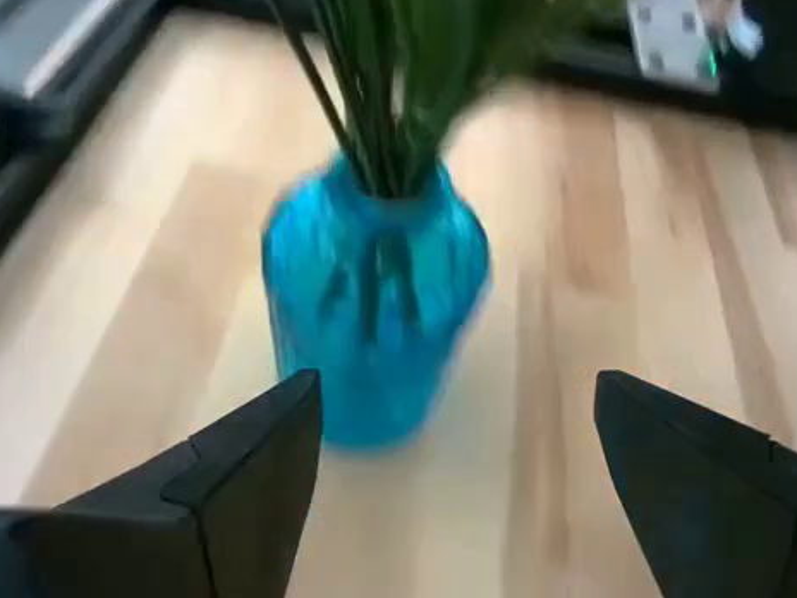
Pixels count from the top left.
Am I, at my fingertips, closer than 2.2 cm to the blue vase at 375,263? (yes/no) no
